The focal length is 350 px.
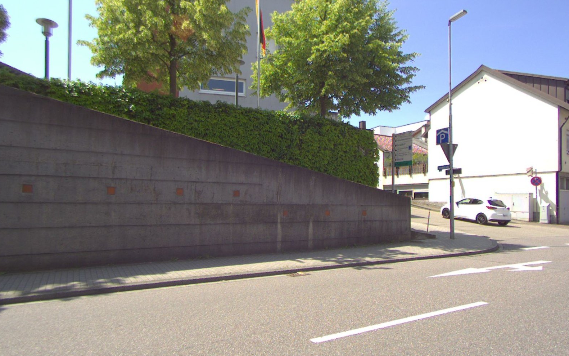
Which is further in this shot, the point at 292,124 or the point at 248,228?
the point at 292,124

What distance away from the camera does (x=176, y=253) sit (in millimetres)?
8244

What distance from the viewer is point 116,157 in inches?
301

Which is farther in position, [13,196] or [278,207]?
[278,207]

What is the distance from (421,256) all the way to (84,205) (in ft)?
27.5

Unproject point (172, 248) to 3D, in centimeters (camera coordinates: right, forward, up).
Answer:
(-264, 815, -157)

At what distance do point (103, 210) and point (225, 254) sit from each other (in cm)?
297

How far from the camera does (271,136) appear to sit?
1233cm

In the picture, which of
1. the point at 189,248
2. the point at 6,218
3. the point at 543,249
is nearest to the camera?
the point at 6,218

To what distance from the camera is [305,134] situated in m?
13.0

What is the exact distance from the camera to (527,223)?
2044 centimetres

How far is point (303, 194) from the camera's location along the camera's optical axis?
10.3 m

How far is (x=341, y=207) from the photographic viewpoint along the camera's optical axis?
11047 millimetres

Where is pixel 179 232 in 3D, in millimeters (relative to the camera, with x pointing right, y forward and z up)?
(-2493, 8270, -1243)

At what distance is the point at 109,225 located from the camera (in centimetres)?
748

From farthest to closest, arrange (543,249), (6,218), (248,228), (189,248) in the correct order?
(543,249)
(248,228)
(189,248)
(6,218)

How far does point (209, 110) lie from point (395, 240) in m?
7.26

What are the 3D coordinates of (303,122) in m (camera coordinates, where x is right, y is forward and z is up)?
(0.67, 12.99, 1.92)

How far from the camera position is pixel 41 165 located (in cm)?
685

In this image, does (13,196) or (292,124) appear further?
(292,124)

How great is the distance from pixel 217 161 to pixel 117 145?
92.1 inches

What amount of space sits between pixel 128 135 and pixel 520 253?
11074 mm

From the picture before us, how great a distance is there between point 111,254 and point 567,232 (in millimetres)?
19088
